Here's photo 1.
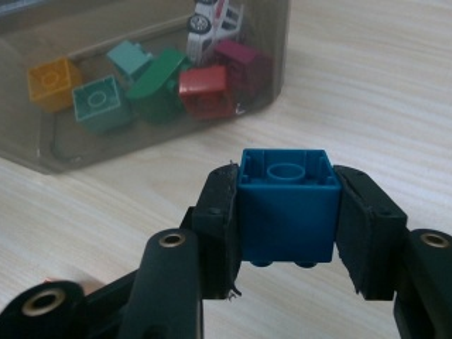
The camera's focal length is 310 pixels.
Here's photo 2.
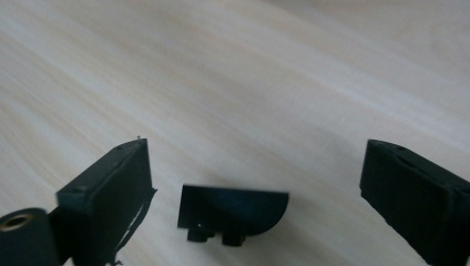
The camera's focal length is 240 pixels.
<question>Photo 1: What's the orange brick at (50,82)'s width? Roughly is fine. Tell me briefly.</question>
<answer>Close to 3 cm.</answer>
